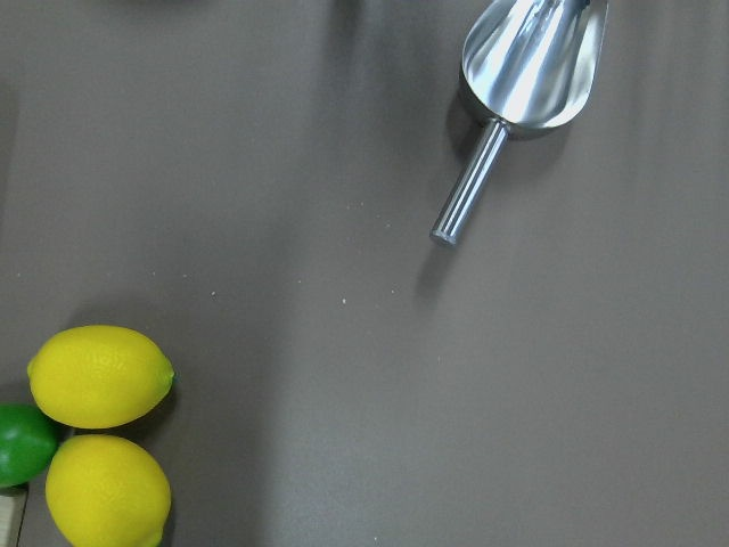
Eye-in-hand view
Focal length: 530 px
Operator: how far away is the point at 227,204 from the camera in this shot
Robot: approx. 397 millimeters
Operator: how far away is the point at 330,146 from the camera in this shot
Robot: approx. 403 millimeters
Operator: how far away is the point at 666,189 from the camera in this shot
Robot: approx. 414 millimeters
Operator: how far away is the point at 574,50 from the camera in this shot
Robot: approx. 396 millimeters
Operator: how far away is the point at 631,171 from the camera in this shot
Robot: approx. 413 millimeters
Operator: how far away is the point at 572,433 from the camera in this shot
Robot: approx. 400 millimeters
